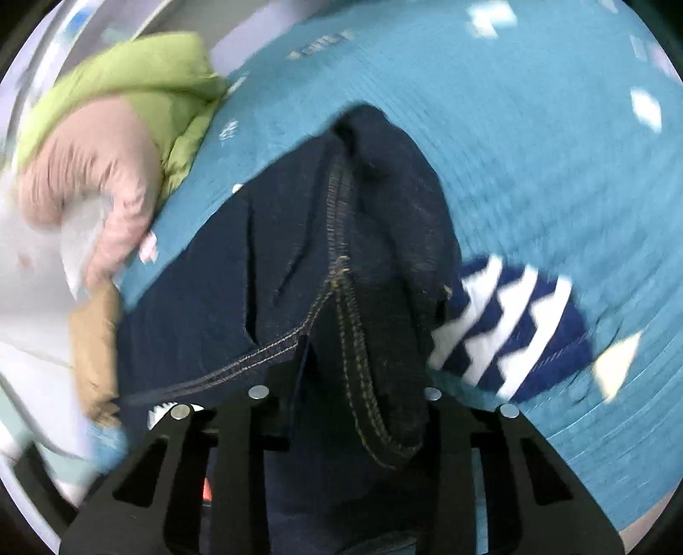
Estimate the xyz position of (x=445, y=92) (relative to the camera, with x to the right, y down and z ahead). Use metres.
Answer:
(0.085, -0.151, 0.159)

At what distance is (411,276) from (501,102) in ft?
0.507

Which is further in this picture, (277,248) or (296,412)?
(277,248)

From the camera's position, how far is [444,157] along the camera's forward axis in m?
0.145

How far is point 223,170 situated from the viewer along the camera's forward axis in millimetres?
295

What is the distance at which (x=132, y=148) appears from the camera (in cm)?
33.3

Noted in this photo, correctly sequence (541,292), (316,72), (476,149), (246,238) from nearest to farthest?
(541,292)
(476,149)
(246,238)
(316,72)

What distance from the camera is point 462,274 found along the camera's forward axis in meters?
0.121

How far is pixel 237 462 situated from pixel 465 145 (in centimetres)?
19.1

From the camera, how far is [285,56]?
39.7 centimetres

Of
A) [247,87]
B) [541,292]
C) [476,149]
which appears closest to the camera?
[541,292]

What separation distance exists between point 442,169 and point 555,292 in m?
0.098

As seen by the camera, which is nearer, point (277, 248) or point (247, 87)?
point (277, 248)

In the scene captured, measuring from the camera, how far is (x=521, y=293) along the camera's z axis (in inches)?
4.03

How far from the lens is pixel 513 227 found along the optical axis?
0.369 ft

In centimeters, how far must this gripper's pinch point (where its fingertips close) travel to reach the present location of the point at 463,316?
6.3

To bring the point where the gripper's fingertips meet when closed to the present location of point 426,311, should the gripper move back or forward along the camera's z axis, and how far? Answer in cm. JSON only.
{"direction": "back", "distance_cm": 2.3}

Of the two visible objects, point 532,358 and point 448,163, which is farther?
point 448,163

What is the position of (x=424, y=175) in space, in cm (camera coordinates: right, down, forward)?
(4.7, -5.7, 13.0)

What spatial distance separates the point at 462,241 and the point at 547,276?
5.0 cm

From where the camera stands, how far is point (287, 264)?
159 millimetres

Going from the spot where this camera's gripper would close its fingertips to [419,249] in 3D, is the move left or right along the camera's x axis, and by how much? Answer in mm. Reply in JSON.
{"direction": "right", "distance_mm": 35}

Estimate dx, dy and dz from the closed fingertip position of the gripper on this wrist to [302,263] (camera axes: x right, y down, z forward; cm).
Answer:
(-2.3, -4.5, 2.5)

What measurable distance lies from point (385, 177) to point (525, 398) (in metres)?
0.135

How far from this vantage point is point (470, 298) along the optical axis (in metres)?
0.115

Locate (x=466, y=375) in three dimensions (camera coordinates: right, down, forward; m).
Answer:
(0.058, 0.045, 0.105)

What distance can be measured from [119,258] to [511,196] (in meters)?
0.764
